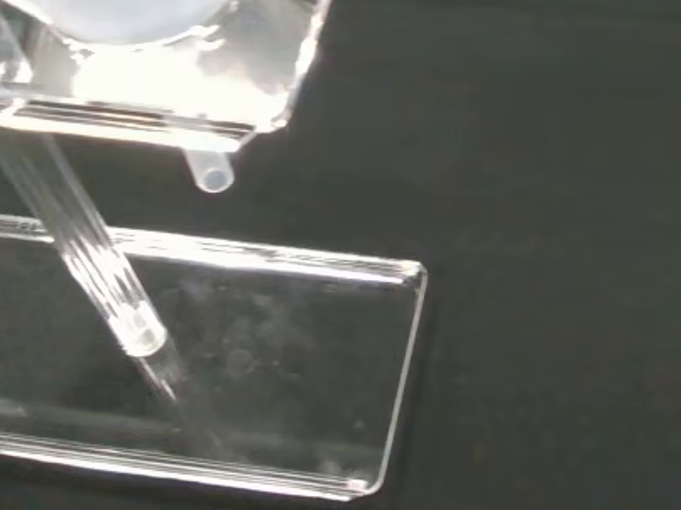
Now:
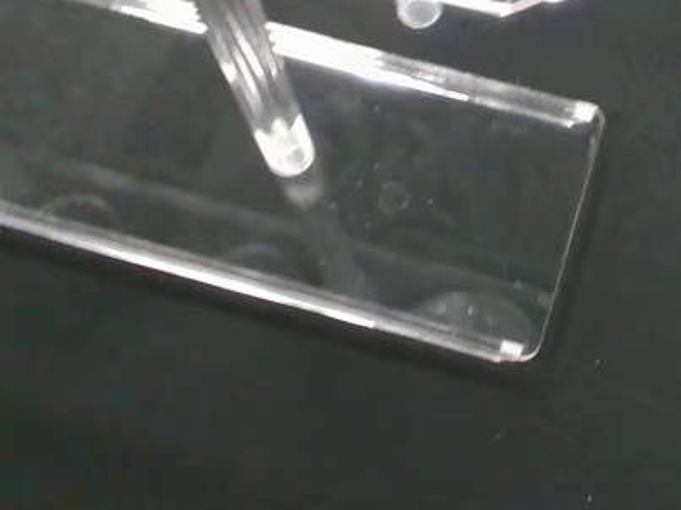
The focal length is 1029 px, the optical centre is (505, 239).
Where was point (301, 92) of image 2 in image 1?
[148, 279]
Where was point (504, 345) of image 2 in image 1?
[348, 484]
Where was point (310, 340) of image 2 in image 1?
[166, 504]
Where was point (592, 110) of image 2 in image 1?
[415, 266]
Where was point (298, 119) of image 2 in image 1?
[143, 302]
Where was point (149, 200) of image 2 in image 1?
[12, 395]
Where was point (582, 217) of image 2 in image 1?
[416, 359]
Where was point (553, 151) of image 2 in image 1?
[383, 305]
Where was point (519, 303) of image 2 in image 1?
[361, 443]
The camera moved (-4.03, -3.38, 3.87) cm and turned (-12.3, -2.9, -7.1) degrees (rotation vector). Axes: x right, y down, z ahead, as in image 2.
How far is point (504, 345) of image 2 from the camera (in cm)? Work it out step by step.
Match in image 1: (348, 484)
Lens distortion: small
Without the rotation = (348, 484) rotated by (12.3, 2.9, 7.1) degrees = (390, 241)
Parallax in x = 390 - 504 = -114 px
Pixels from centre = 390 - 505 = -115 px
Depth = (focal length · move right - pixels from centre · move ahead) / parallax = (1029 · (-4.03) - (-115) · 3.87) / (-114) = (-4146.87 - (-445.05)) / (-114) = -3701.82 / (-114) = 32.5 cm
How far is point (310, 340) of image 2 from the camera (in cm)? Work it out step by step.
Match in image 1: (166, 504)
Lens distortion: small
Without the rotation = (166, 504) rotated by (12.3, 2.9, 7.1) degrees = (216, 237)
Parallax in y = 237 - 340 = -103 px
Pixels from centre = 237 - 239 = -2 px
Depth = (focal length · move down - pixels from centre · move ahead) / parallax = (1029 · (-3.38) - (-2) · 3.87) / (-103) = (-3478.02 - (-7.74)) / (-103) = -3470.28 / (-103) = 33.7 cm
